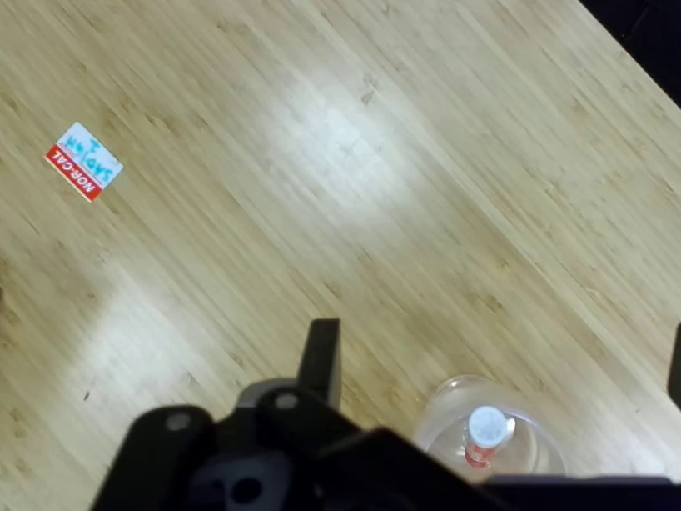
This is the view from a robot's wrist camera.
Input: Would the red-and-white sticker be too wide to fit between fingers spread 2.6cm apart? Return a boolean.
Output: True
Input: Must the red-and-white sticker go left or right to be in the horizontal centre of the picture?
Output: Right
